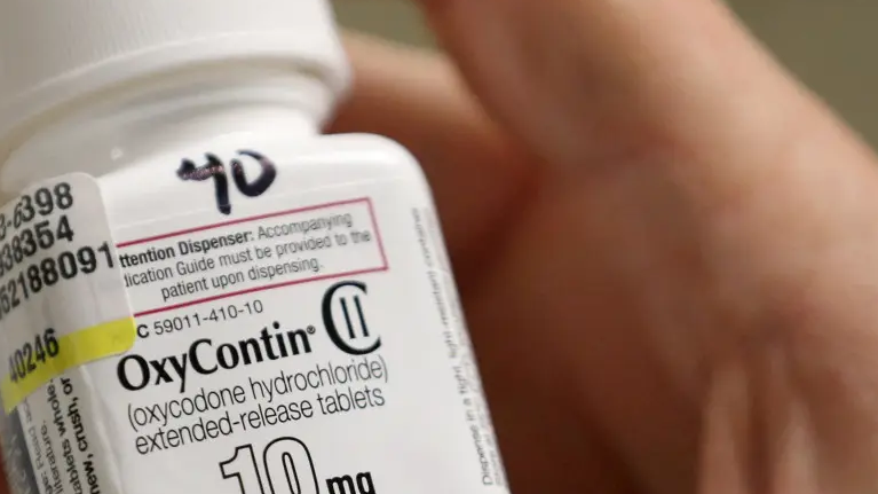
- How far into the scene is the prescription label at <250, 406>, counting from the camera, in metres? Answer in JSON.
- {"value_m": 0.168}
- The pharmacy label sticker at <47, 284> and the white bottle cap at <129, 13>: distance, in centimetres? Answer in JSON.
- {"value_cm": 2.5}
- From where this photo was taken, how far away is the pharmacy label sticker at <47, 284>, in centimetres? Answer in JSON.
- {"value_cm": 17.1}
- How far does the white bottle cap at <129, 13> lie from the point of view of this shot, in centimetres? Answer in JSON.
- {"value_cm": 17.7}
